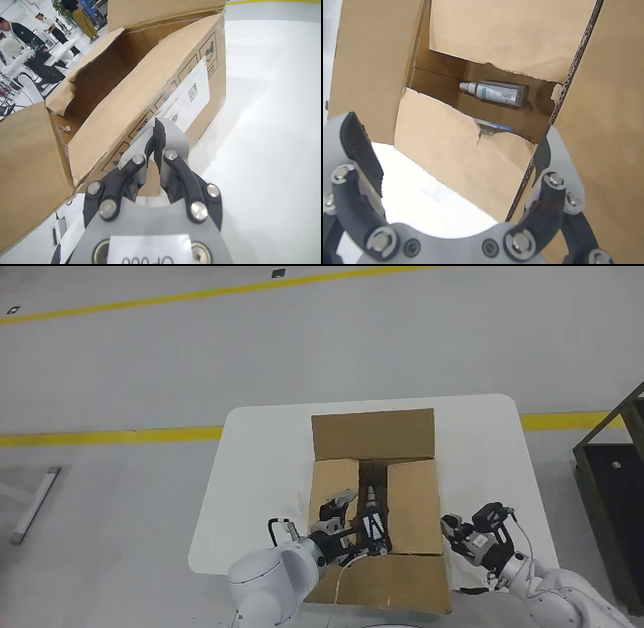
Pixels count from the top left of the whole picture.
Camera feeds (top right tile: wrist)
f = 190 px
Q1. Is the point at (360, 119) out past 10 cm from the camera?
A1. Yep

